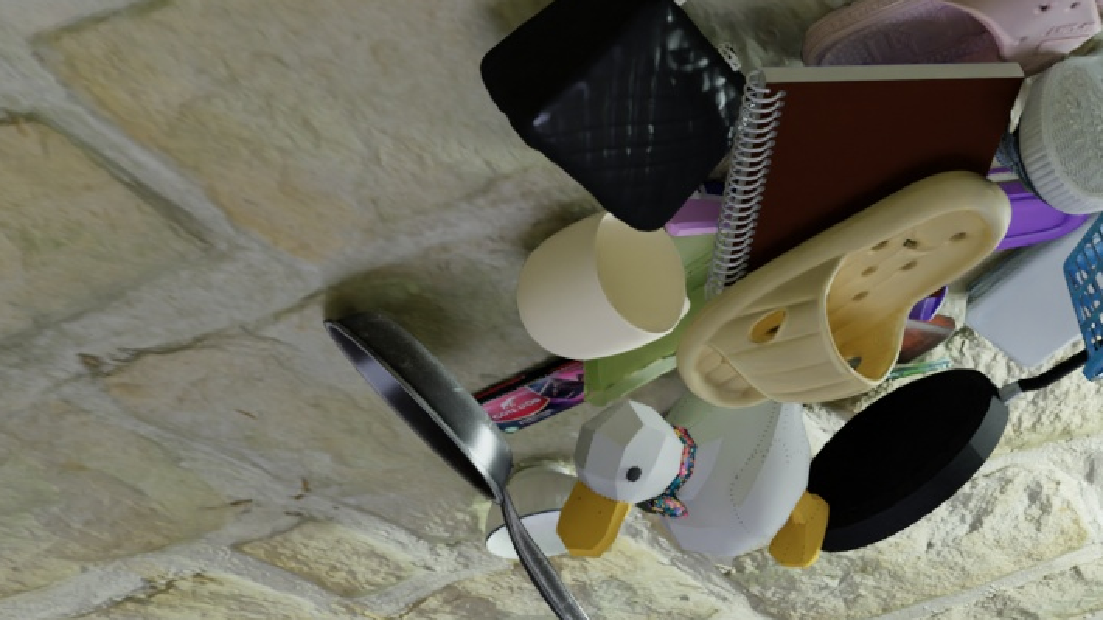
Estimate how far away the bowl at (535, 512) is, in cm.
138.8
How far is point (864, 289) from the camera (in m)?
0.894
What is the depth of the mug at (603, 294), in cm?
103.0
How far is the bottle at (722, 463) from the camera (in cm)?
133.0
